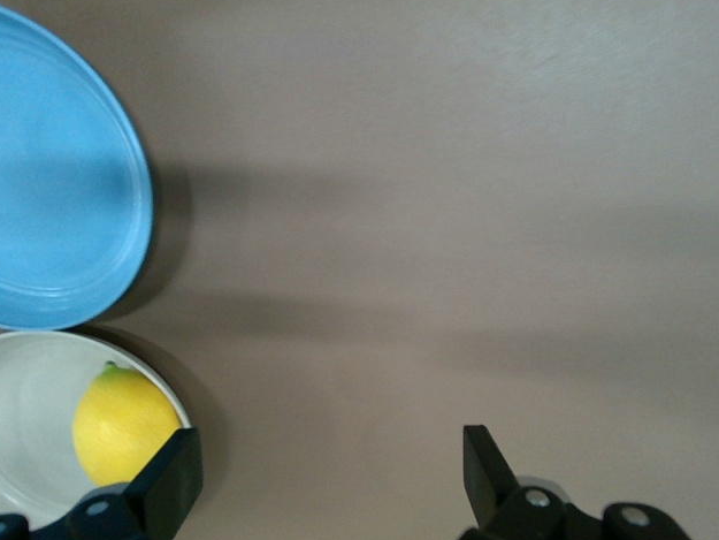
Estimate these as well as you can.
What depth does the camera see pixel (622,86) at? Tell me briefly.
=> 253 mm or so.
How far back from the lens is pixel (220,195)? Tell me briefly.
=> Maybe 292 mm.
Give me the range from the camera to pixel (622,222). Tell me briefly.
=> Approximately 278 mm.
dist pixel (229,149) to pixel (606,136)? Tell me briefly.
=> Estimated: 231 mm.
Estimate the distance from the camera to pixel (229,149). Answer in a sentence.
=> I'd say 282 mm.
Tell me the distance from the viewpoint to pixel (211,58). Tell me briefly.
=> Maybe 265 mm.
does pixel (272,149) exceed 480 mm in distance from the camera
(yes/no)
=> No
